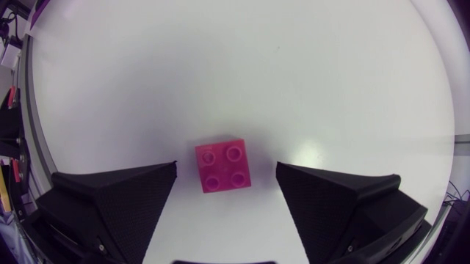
How far should the jaws open to grab the brick?
=> 0.032m
From the camera, how far is the brick?
=> 0.106m
